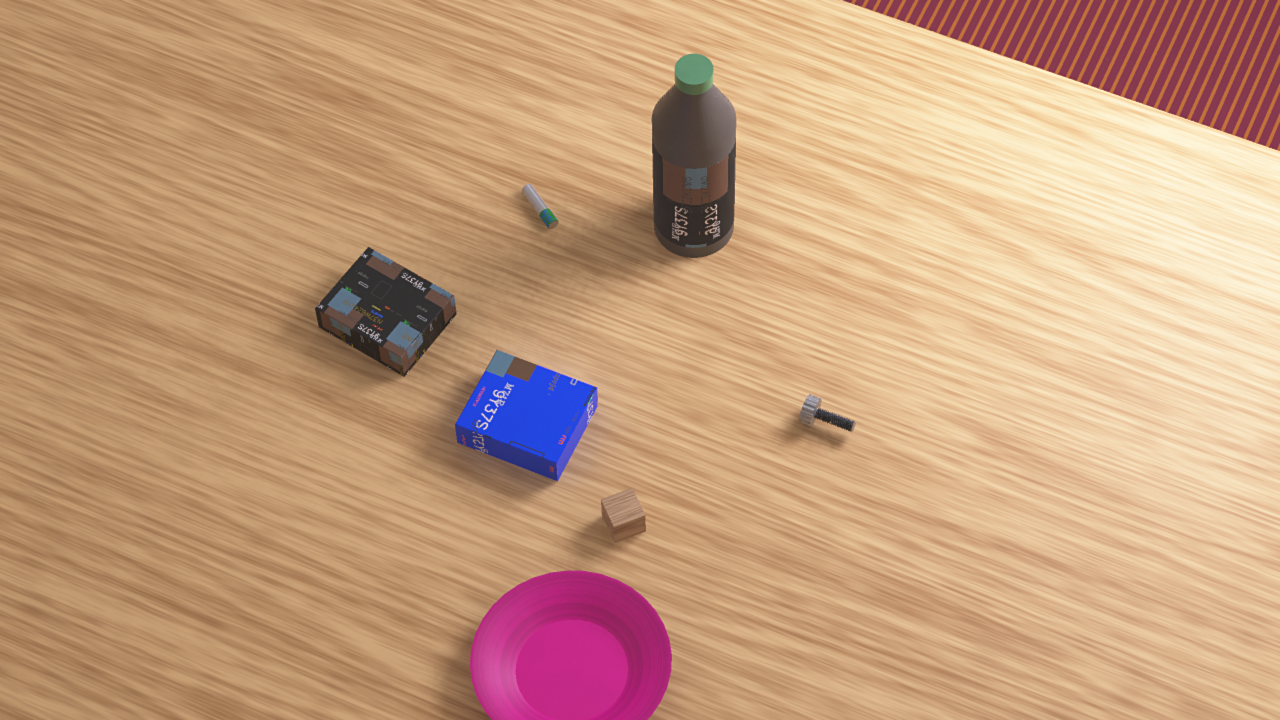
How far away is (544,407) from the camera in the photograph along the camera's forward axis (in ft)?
7.41

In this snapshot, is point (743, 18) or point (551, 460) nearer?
point (551, 460)

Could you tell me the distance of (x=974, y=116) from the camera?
2.44 metres

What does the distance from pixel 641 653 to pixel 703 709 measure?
0.207 feet

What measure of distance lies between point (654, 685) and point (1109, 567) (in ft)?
1.20

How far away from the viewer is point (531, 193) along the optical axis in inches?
94.05

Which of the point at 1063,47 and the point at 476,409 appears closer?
the point at 476,409

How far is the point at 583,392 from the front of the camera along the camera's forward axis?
226.4cm

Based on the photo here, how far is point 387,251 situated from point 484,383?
0.17 metres

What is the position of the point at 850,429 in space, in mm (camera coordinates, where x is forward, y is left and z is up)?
(2262, -165, -55)

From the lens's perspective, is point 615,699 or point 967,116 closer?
point 615,699

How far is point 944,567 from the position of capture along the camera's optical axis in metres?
2.21

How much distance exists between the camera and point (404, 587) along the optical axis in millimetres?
2208

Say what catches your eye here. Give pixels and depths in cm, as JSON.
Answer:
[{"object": "box", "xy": [526, 415], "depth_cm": 225.3}, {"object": "bottle", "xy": [694, 162], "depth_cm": 225.2}]

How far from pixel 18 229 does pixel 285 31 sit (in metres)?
0.29

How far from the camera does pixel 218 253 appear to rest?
237.5cm

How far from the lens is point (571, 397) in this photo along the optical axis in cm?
226.2

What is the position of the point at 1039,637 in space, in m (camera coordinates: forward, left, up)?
(2.177, -0.302, -0.210)
